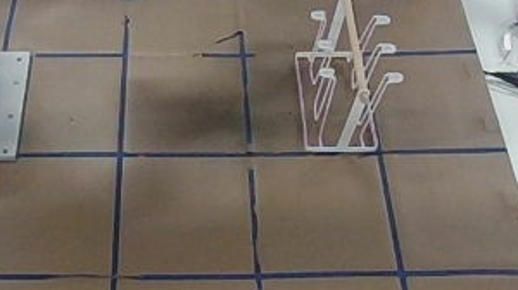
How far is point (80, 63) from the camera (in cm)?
129.2
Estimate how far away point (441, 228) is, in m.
1.096
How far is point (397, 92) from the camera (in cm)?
124.7
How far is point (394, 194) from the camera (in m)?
1.133
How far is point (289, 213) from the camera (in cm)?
111.8
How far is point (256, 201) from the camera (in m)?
1.126
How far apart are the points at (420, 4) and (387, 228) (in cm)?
55.0
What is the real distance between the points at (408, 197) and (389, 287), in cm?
17.7
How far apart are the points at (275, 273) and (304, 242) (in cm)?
7.9
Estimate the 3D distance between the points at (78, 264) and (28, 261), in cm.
8.6
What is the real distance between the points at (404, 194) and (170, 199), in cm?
41.8
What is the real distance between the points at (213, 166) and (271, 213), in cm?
13.9
